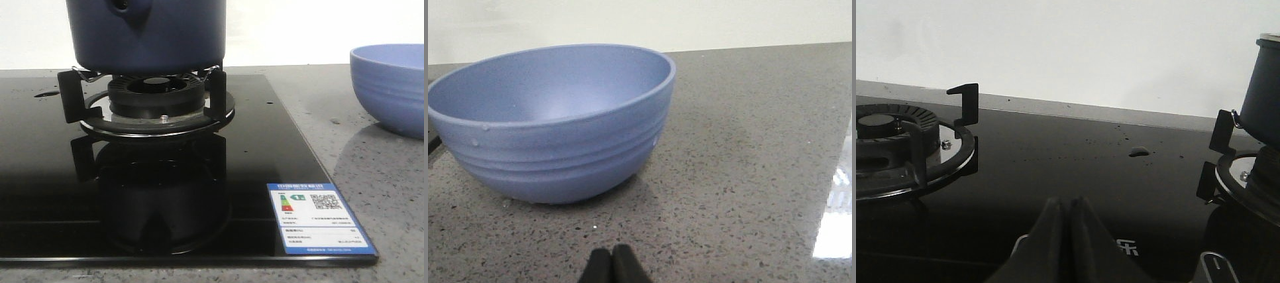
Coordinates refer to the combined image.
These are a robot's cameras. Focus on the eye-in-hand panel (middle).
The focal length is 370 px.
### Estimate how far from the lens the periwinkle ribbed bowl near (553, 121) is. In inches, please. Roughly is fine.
6 in

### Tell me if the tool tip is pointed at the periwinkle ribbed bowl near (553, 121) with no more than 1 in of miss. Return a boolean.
False

